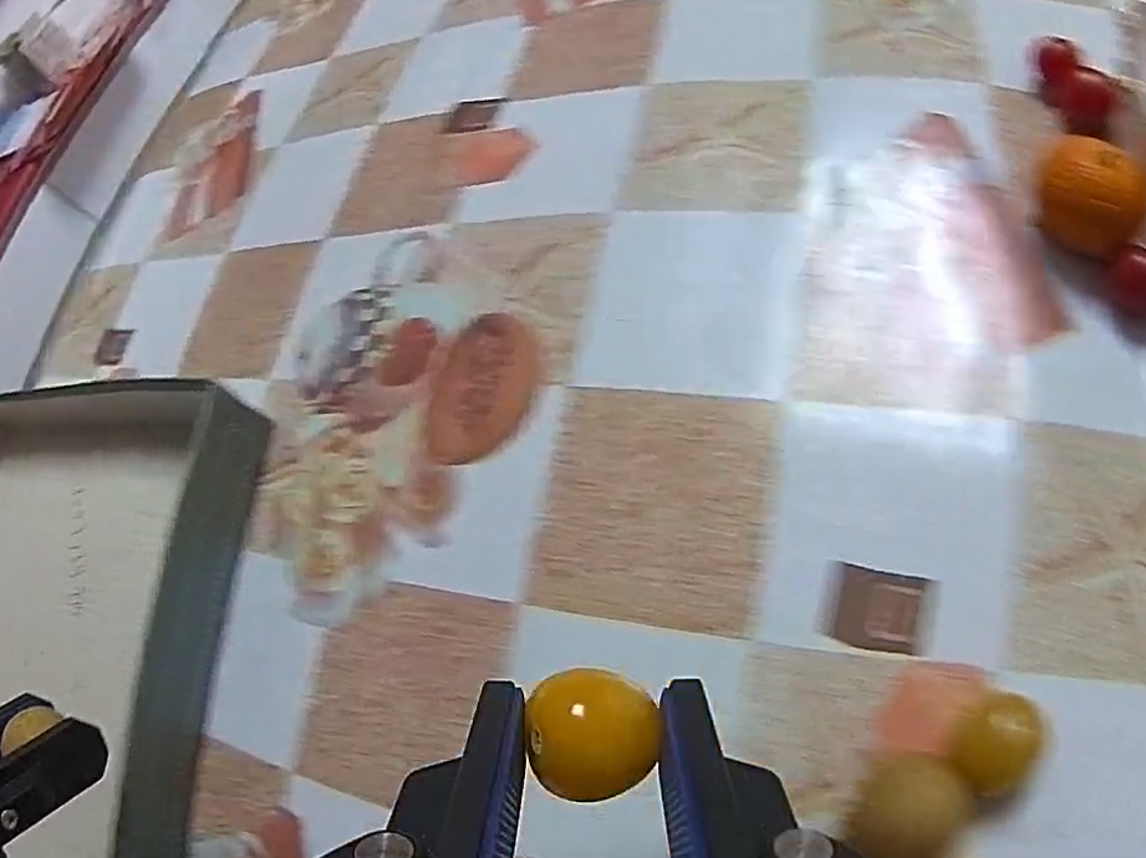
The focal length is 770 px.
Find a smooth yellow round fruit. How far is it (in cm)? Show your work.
Position in the image: (589, 723)
Endpoints: (593, 669), (593, 801)
Apparent size = 801 - 669 = 132 px
True size ≈ 2.1 cm
Distance from the camera = focal length × true size / apparent size = 770 × 2.1 / 132 = 12.2 cm
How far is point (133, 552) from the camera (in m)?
0.263
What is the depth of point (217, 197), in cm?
33.2
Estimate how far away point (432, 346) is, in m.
0.250
